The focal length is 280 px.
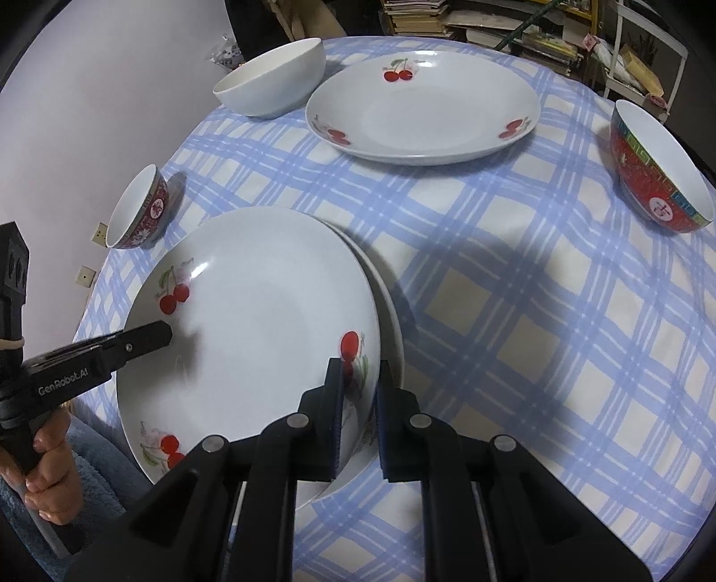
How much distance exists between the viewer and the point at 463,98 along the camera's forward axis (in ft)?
0.598

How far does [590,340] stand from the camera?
0.112m

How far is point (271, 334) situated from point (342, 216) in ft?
0.291

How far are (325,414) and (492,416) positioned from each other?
92mm

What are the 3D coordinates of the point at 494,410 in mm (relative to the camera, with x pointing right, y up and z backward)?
(71, -59, -122)

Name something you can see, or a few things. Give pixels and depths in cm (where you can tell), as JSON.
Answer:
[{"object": "red patterned bowl", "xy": [658, 170]}, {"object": "blue checked tablecloth", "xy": [515, 314], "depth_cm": 13.1}, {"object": "plain white bowl", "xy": [273, 76], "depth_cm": 18.9}]

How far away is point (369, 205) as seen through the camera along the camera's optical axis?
175 mm

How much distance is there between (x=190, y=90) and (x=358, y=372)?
4.119ft

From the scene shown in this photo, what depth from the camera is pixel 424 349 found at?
14.3 cm

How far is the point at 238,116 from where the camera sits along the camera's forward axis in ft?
0.921

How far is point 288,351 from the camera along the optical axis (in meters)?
0.150

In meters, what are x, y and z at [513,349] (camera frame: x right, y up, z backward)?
(0.082, -0.028, -0.127)

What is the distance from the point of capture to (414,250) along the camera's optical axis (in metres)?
0.159

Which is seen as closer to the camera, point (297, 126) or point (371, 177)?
point (371, 177)

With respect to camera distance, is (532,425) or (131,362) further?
(131,362)

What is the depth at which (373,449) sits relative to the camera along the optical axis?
114mm

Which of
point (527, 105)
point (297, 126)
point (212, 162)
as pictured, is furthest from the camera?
point (212, 162)

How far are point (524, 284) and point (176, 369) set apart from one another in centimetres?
23.4
